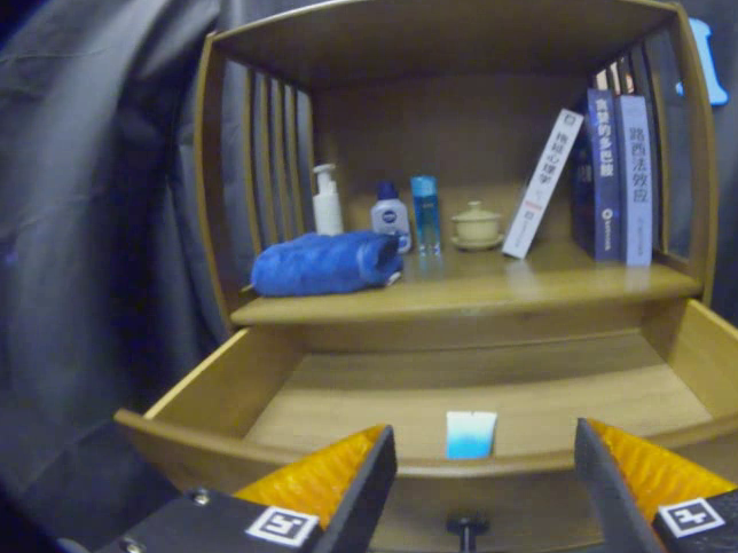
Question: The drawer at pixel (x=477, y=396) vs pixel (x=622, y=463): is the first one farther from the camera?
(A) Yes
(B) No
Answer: A

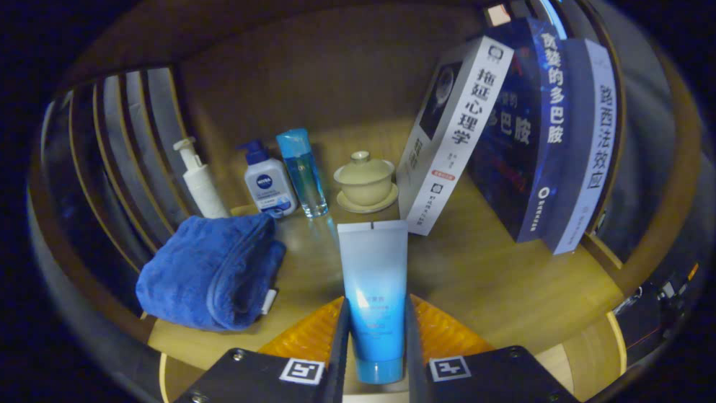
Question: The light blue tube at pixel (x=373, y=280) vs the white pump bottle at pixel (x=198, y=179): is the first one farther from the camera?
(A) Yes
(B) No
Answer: B

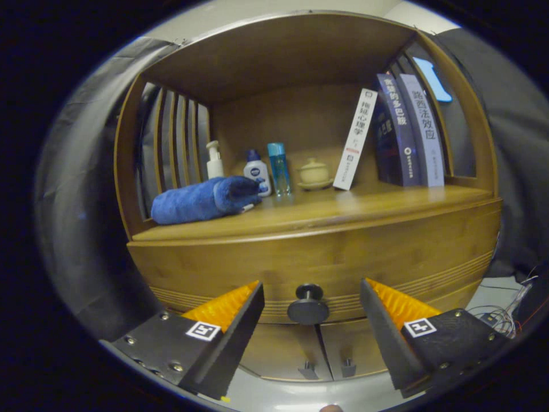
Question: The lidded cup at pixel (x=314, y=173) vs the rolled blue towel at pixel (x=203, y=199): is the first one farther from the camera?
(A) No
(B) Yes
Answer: B

